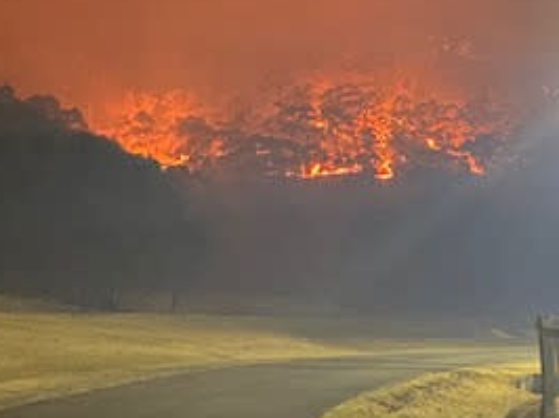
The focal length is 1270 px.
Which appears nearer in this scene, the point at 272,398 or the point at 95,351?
the point at 272,398

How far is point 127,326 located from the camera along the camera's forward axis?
6452 cm

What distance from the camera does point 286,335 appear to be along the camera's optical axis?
238ft

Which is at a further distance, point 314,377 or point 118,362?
point 118,362

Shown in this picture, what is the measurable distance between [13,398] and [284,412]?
634 centimetres

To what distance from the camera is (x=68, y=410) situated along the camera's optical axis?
2407 centimetres

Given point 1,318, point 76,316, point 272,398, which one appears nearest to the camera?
point 272,398

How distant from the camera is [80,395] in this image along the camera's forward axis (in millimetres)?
28017

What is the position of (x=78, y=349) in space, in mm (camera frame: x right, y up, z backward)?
(-7923, -5554, -50307)

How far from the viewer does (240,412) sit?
24418mm

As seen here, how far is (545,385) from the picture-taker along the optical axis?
2660 centimetres

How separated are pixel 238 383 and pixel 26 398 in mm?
7030

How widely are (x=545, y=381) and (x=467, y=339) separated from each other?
5336 cm

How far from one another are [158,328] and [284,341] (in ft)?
22.7

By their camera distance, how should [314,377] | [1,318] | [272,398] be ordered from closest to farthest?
1. [272,398]
2. [314,377]
3. [1,318]

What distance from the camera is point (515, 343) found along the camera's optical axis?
7365cm

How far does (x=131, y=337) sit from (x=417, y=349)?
1507 cm

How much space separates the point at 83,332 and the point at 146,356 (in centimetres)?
828

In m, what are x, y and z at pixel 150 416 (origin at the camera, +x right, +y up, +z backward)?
(-2.33, -3.75, -23.04)

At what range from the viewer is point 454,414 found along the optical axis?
31156 millimetres

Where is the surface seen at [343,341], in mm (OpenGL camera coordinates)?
(3639, -7524, -72780)

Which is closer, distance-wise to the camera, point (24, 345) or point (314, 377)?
point (314, 377)

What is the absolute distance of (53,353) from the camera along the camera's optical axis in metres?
47.9
